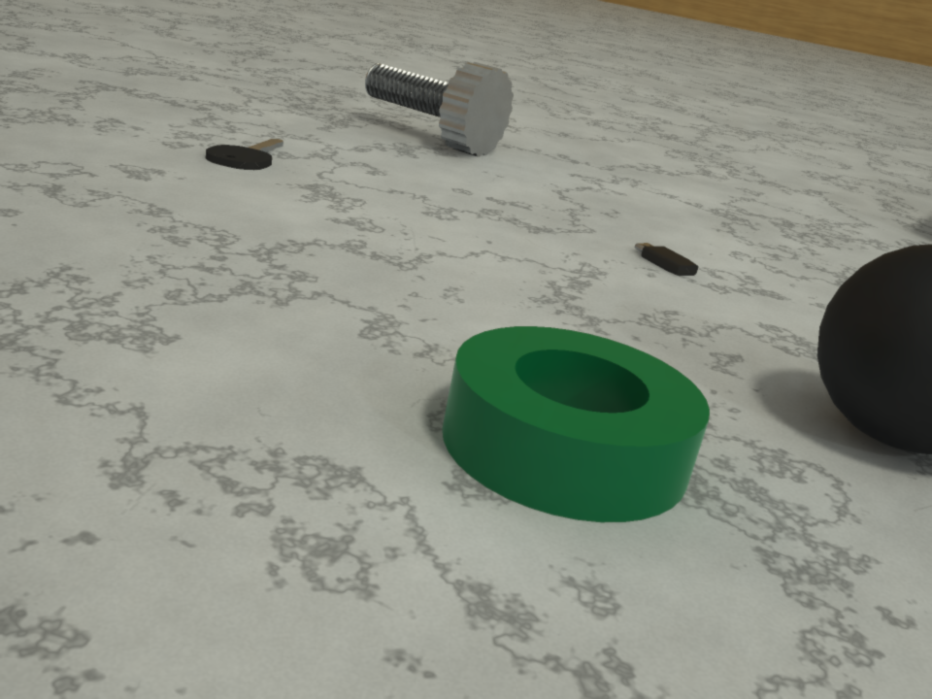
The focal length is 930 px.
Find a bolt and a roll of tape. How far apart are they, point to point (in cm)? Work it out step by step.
Bolt: at (456, 102), depth ~ 48.6 cm
Roll of tape: at (569, 442), depth ~ 18.9 cm
Gap in the image plane ~ 15.1 cm
Depth gap = 48.6 - 18.9 = 29.7 cm
Total distance = sqrt(gap in the image plane**2 + depth gap**2) = sqrt(15.1**2 + 29.7**2) = 33.3 cm
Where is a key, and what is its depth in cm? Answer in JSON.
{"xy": [244, 154], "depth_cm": 41.2}
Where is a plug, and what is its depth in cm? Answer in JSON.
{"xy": [667, 259], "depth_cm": 37.3}
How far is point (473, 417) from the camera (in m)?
0.202
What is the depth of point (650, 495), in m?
0.199
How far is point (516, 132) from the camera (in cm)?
59.9
